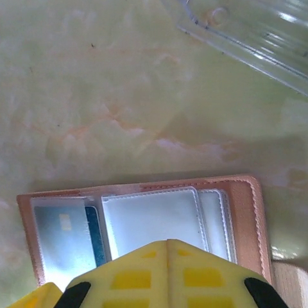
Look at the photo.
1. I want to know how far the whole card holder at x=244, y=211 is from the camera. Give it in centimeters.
Close to 11.3 centimeters.
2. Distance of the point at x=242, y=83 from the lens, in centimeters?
It's about 10.7 centimeters away.
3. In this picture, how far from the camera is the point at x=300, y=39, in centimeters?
9.5 centimeters.
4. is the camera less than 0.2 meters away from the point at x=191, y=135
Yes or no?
yes
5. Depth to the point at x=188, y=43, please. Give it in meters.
Looks like 0.116 meters.
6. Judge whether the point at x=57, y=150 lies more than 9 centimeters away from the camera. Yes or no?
yes
